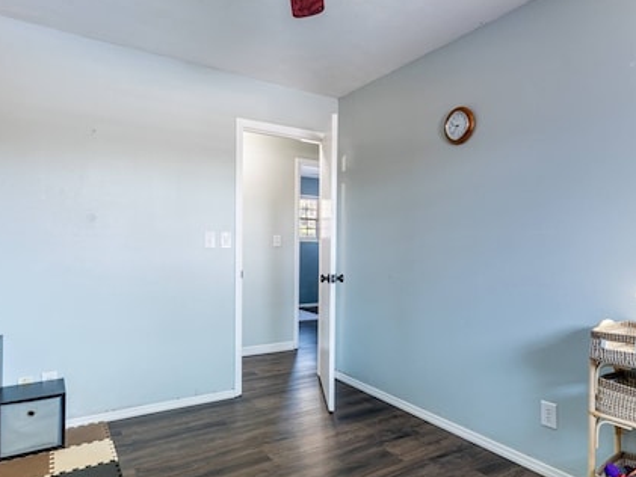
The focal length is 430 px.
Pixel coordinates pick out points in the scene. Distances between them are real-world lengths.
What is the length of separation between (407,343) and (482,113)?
1.65 meters

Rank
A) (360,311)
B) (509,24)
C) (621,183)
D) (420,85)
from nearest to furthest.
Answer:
(621,183) → (509,24) → (420,85) → (360,311)

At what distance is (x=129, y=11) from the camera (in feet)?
8.37

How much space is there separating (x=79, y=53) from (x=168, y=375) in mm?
2278

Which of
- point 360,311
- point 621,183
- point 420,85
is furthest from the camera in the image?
point 360,311

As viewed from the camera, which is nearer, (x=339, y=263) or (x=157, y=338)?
(x=157, y=338)

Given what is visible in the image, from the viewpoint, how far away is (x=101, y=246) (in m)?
2.94

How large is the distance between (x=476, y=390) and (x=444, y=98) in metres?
1.89

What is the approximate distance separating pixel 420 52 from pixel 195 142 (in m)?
1.75

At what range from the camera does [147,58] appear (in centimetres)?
310

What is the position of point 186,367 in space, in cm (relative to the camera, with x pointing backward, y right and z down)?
(-322, -99, 98)

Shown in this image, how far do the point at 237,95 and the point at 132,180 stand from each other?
41.9 inches

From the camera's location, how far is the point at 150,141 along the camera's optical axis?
10.2 ft

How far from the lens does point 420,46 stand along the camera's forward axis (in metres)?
2.90

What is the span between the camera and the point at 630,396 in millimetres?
1654

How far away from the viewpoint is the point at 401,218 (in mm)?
3198

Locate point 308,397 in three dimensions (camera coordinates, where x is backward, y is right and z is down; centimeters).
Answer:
(-336, -7, 127)

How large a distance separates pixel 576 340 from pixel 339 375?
7.34 ft

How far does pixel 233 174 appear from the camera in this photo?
3.43m

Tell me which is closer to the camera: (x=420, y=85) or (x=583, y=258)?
(x=583, y=258)

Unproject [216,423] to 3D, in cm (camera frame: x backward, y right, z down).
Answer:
(-289, -69, 127)

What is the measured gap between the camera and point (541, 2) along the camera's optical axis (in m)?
2.30

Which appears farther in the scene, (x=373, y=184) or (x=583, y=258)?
(x=373, y=184)
